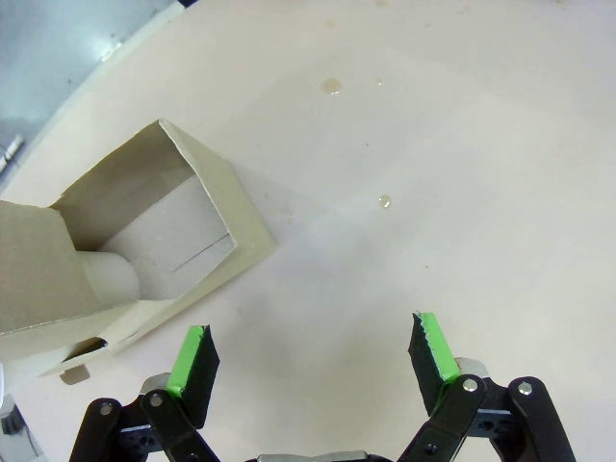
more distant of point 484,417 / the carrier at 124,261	The carrier at 124,261
